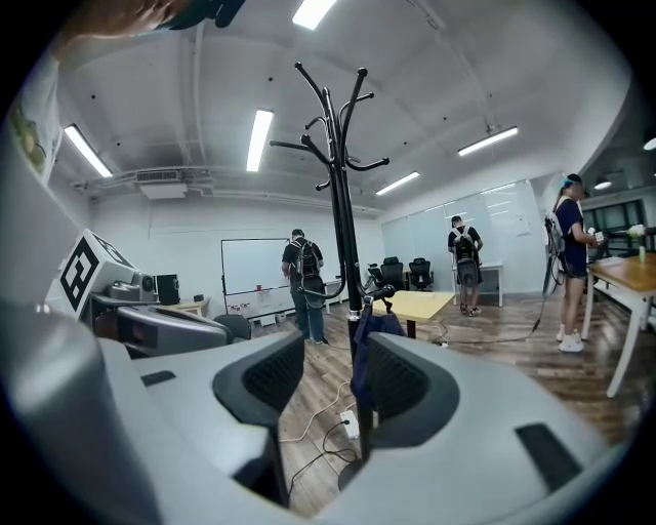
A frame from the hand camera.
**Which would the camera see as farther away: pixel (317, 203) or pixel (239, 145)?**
pixel (317, 203)

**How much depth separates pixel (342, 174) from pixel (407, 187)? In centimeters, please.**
371 centimetres

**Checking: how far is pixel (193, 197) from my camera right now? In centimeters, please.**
262 centimetres

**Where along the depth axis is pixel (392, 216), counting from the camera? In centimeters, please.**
469 centimetres

